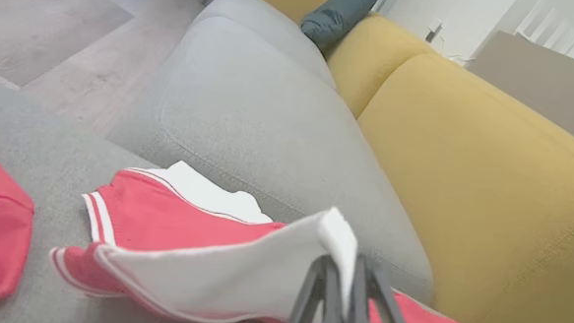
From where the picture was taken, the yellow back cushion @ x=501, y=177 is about 0.89 m away.
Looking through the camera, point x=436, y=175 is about 1.09 m away.
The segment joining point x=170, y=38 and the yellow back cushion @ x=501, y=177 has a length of 1.95 m.
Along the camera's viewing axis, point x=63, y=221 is 0.34 m out.
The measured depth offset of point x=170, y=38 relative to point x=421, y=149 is 1.26 m.
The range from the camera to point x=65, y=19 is 1.83 m.
